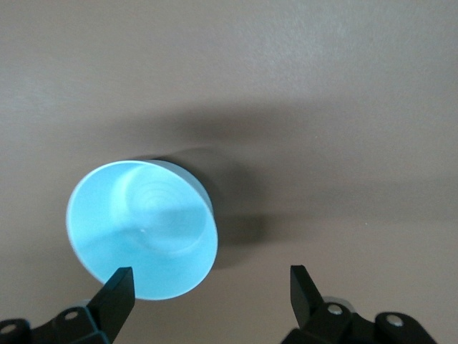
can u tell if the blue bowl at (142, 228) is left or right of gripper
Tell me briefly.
Going by the photo, left.

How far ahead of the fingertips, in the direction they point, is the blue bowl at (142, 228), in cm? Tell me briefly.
Roughly 10.1 centimeters.

